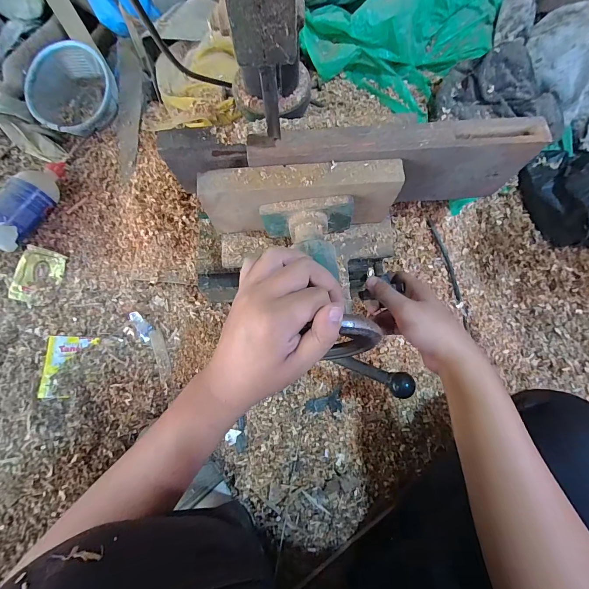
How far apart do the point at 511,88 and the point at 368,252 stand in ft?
1.360

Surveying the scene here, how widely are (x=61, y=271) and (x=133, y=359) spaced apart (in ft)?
0.719

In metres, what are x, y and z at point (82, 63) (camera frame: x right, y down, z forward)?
(-0.446, -0.486, 0.662)

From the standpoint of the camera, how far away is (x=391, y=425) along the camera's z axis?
0.508 meters

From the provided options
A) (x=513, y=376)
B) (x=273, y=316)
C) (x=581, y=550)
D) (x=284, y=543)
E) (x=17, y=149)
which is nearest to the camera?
(x=273, y=316)

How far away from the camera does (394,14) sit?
1.552 ft

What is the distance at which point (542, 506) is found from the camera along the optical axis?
0.271 meters

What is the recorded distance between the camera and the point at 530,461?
287 millimetres

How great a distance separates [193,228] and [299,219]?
22.9 centimetres

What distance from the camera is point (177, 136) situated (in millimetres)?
346

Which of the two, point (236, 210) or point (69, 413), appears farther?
point (69, 413)

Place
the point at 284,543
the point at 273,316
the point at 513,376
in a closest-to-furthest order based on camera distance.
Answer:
1. the point at 273,316
2. the point at 284,543
3. the point at 513,376

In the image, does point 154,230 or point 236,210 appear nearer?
point 236,210

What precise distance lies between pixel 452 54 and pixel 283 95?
1.284ft

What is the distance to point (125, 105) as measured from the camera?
0.660 m

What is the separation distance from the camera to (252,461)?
496 millimetres

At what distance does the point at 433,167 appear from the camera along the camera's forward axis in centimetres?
35.0

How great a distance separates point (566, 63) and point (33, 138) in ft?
3.320

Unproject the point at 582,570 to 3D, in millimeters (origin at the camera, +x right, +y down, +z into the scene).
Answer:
(233, 224, 255)

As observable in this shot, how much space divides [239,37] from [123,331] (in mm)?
515

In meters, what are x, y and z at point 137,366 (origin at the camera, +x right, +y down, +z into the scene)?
(-0.273, 0.126, 0.546)

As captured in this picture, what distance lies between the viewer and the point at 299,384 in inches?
20.44

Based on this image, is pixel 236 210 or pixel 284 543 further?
pixel 284 543
